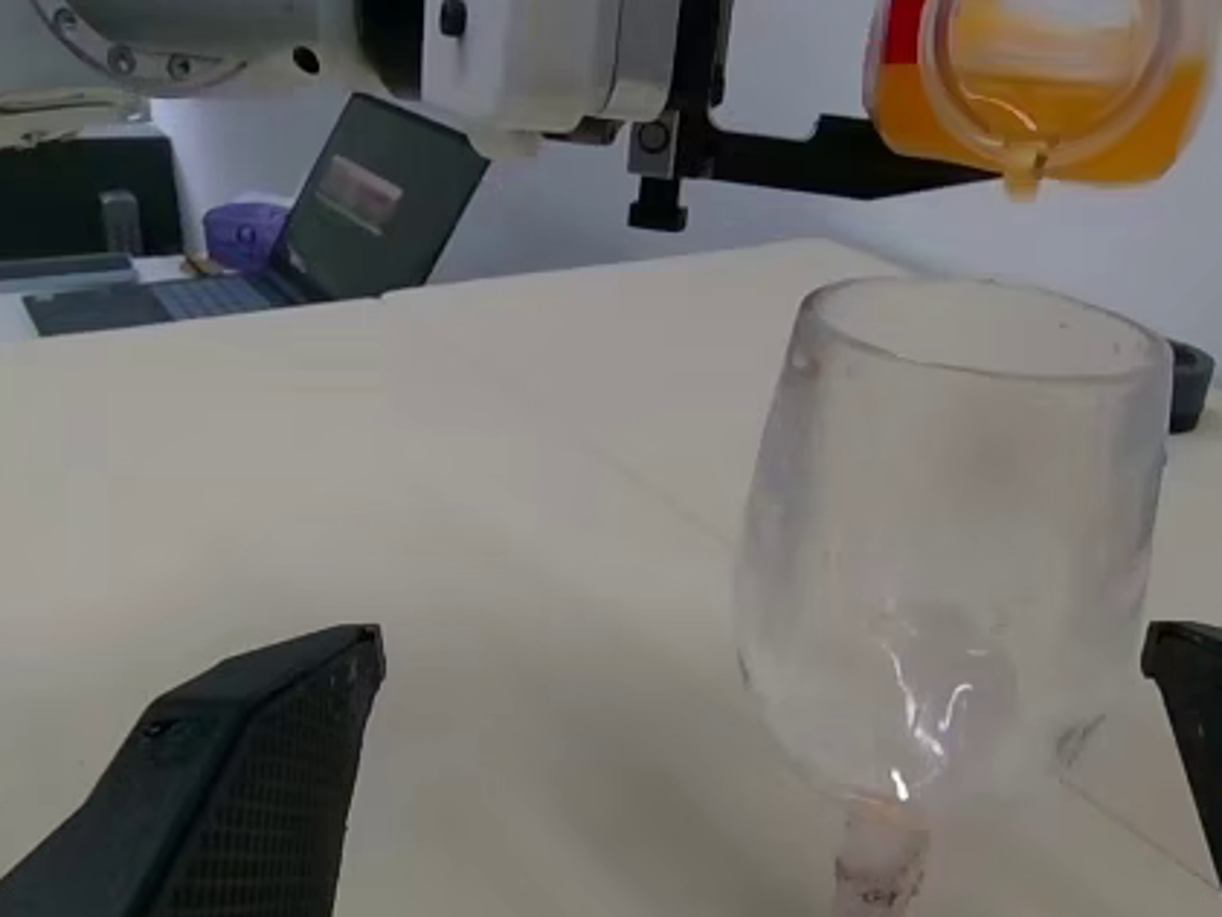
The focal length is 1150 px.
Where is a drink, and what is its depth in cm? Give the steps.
Location: (1034, 97)
Edge pixels: (876, 23), (1212, 70)
Apparent size = √((1212 - 876)² + (70 - 23)²) = 339 px
Physical size ≈ 5.3 cm
Depth = focal length · physical size / apparent size = 1150 · 5.3 / 339 = 18.0 cm
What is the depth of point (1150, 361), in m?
0.17
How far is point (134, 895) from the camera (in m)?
0.06
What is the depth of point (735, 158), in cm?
22.8
